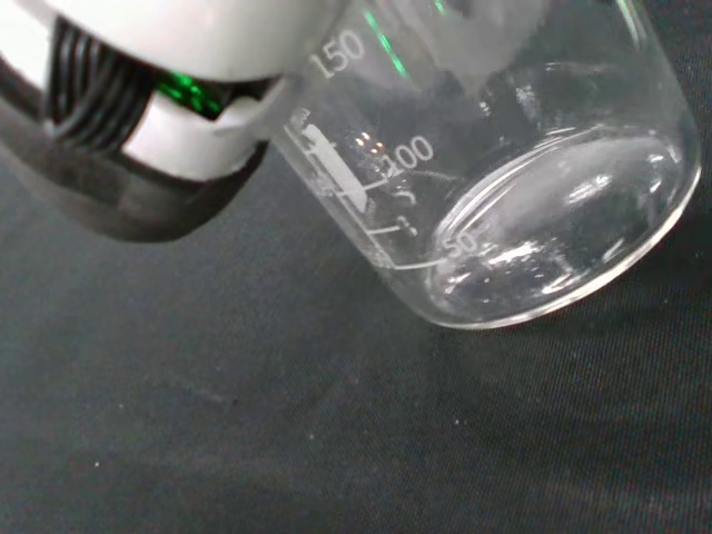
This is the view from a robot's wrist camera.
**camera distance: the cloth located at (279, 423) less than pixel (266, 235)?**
yes

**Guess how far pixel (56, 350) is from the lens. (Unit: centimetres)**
23.3 cm

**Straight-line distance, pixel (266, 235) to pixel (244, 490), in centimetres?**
8.7 cm

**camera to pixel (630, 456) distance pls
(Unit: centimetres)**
11.6 cm

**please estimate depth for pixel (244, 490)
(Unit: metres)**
0.153 m

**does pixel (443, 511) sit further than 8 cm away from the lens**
yes

